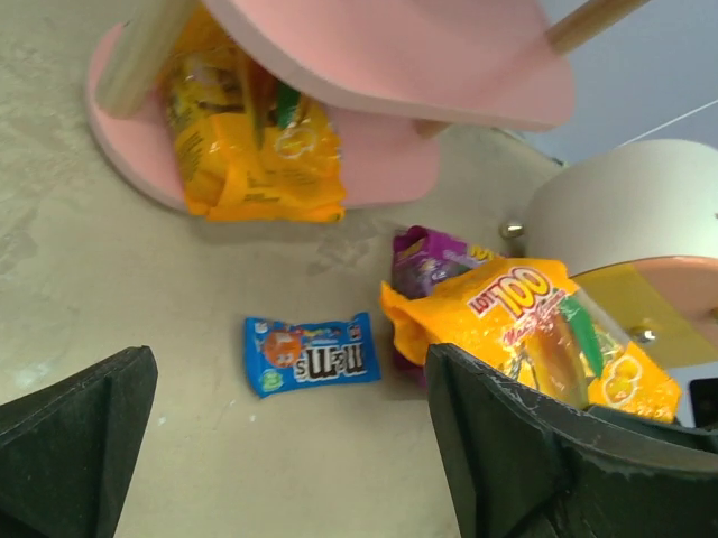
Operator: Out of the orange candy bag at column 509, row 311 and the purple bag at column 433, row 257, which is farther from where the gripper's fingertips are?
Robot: the purple bag
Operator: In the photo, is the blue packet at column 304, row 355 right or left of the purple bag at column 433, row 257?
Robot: left
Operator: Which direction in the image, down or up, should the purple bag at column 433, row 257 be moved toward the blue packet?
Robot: down
